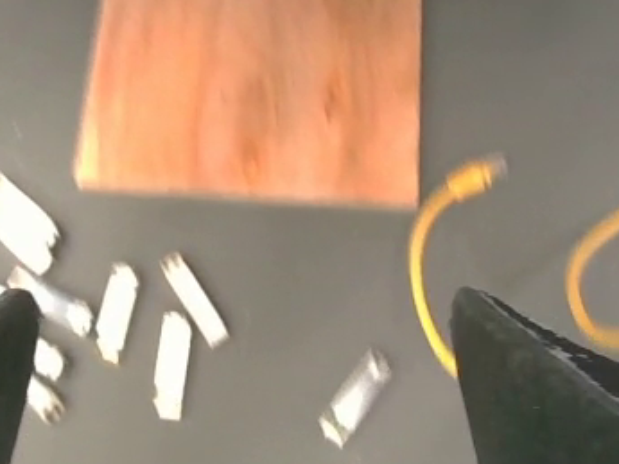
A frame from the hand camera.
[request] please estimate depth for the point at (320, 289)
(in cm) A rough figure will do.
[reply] 45 cm
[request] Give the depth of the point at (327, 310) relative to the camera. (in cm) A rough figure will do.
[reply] 45 cm
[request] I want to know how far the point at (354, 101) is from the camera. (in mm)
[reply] 467 mm
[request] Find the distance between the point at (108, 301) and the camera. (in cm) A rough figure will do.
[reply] 44 cm
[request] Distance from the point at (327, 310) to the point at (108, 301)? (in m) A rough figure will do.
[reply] 0.14 m
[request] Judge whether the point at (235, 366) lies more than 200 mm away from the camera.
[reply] yes
